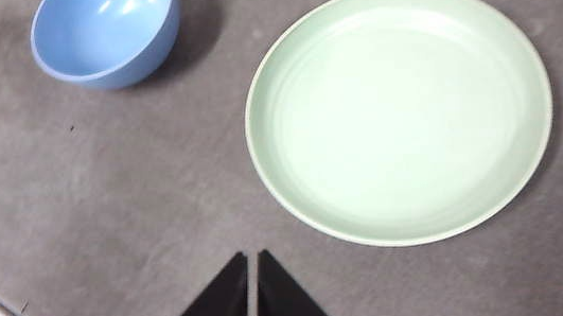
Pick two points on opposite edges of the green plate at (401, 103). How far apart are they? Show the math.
Actual span ≈ 20.0 cm
Edges: (246, 115), (551, 115)
Apparent span = 551 − 246 = 305 px
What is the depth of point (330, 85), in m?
0.373
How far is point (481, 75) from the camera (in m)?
0.338
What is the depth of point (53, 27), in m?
0.433
